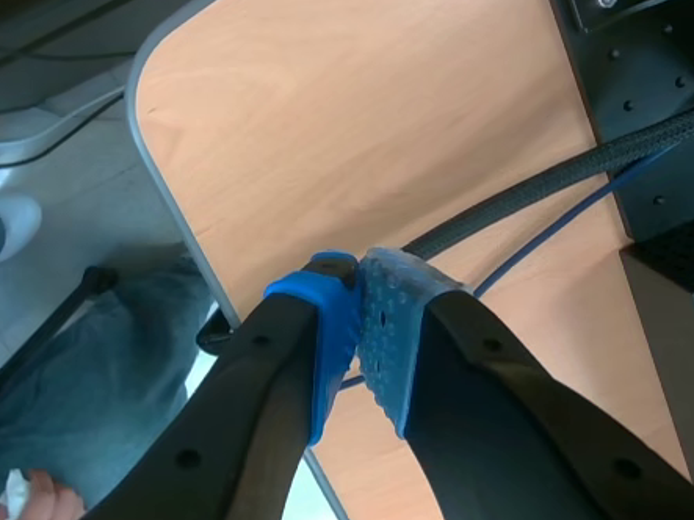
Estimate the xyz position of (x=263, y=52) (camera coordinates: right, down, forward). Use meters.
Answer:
(-0.045, -0.112, 0.328)

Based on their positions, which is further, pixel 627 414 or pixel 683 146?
pixel 627 414

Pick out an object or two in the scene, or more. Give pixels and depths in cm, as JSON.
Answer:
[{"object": "wooden desk", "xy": [392, 72], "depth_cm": 33.8}]

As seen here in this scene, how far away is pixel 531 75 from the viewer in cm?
34.5

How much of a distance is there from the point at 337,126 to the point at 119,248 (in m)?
0.800

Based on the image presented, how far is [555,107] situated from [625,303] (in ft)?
0.429

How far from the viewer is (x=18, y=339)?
107.1 centimetres

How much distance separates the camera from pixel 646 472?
6.9cm

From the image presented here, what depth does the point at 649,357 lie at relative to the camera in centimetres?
40.2

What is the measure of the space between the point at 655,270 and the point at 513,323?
0.086m

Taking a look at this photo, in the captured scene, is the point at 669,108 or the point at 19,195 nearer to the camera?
the point at 669,108

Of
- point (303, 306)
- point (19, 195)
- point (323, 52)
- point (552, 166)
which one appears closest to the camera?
point (303, 306)

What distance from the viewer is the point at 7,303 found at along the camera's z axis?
1.049 meters

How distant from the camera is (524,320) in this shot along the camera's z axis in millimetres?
390

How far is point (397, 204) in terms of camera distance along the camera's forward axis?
361 mm

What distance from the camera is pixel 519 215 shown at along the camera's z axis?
36.9 cm

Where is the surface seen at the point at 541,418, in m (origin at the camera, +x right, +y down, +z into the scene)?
(0.023, 0.019, 0.077)

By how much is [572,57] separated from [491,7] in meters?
0.052
